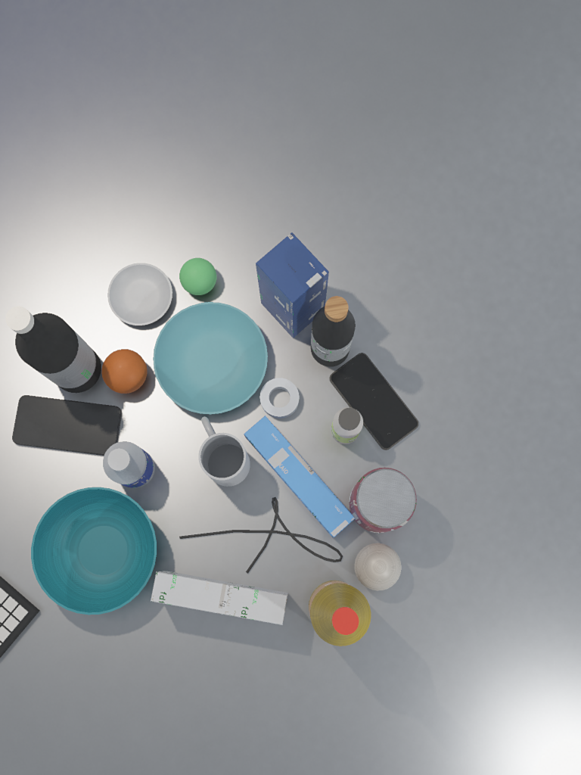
| the bottle near x=128, y=465 - width | 6 cm |
| width across the roll of tape near x=275, y=386 | 6 cm |
| the roll of tape near x=275, y=386 / the phone near x=374, y=401 distance | 15 cm |
